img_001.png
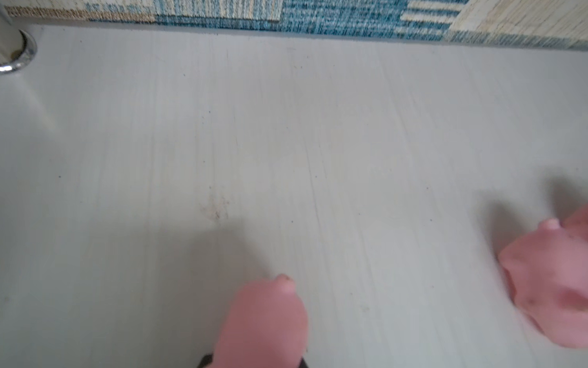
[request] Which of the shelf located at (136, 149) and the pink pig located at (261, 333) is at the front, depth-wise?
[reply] the pink pig
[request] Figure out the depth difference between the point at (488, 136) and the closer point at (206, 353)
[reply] approx. 0.088 meters
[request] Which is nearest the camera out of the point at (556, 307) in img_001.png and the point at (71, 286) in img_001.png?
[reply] the point at (71, 286) in img_001.png
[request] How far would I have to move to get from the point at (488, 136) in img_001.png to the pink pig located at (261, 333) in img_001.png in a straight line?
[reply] approx. 0.179 meters
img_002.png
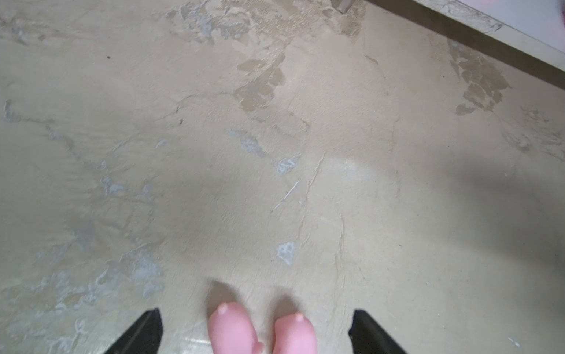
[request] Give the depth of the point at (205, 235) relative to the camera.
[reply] approx. 0.192 meters
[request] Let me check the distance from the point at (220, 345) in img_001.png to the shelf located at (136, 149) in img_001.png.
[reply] approx. 0.092 meters
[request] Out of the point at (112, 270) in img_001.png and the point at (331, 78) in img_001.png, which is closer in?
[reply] the point at (112, 270) in img_001.png
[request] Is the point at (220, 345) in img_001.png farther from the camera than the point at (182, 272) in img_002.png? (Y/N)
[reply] N
